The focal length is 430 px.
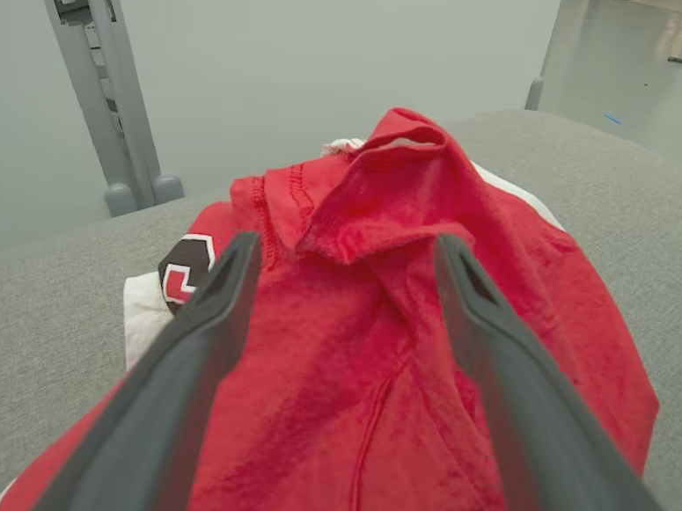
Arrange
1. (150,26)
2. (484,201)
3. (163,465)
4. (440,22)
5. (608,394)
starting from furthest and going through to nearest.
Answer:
(440,22), (150,26), (608,394), (484,201), (163,465)

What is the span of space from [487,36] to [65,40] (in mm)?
788

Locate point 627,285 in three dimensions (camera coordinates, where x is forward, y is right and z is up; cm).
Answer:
(31.4, 20.9, -2.2)

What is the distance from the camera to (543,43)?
39.54 inches

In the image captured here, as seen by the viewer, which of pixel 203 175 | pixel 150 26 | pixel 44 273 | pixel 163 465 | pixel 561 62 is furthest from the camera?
pixel 561 62

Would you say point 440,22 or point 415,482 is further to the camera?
point 440,22

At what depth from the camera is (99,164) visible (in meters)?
0.614

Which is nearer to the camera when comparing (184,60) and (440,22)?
(184,60)

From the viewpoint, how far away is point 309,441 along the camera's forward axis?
0.156 metres

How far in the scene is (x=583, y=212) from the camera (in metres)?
0.385

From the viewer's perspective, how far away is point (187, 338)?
2.87 inches

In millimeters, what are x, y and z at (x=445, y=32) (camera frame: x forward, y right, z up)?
(820, 209, 442)

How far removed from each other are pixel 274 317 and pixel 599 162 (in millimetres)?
461

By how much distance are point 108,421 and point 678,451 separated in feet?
0.913

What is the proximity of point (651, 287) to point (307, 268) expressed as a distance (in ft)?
0.933

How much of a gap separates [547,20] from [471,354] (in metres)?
1.150

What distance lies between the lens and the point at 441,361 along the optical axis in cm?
15.4

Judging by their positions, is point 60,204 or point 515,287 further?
point 60,204

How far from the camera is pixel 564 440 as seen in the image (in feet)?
0.197

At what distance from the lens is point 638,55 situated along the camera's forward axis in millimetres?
2345

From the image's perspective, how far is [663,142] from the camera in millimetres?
1599

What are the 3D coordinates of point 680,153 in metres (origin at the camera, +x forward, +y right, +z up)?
(1.531, 1.245, 0.373)

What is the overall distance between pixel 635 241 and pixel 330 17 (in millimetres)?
553
